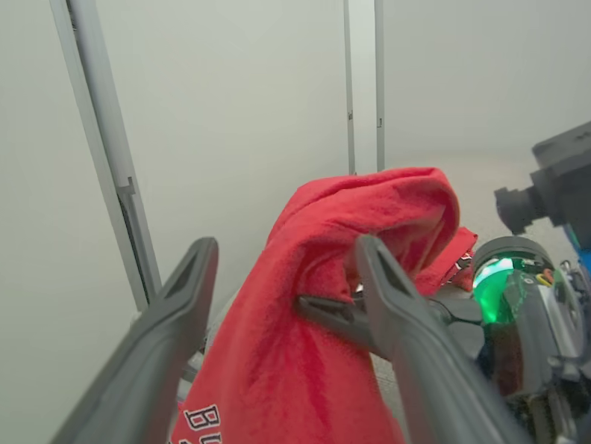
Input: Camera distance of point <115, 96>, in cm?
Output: 62.1 cm.
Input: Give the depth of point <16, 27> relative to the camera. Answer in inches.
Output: 18.9 in.
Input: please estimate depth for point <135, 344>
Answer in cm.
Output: 7.2 cm.
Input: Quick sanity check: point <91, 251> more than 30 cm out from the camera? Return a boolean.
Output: True
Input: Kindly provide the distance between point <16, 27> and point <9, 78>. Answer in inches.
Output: 2.8 in.
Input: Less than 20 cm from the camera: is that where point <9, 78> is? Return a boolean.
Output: False
